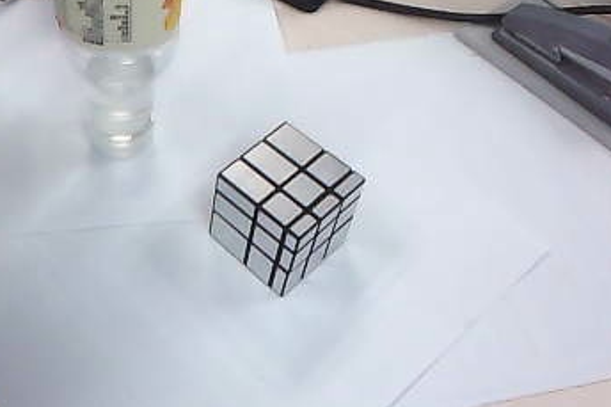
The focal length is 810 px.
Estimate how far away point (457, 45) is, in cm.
59.2
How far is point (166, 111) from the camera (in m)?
0.532
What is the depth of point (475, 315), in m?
0.446
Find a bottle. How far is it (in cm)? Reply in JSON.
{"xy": [118, 6], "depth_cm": 38.1}
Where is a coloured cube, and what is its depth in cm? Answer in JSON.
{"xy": [283, 205], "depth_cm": 41.6}
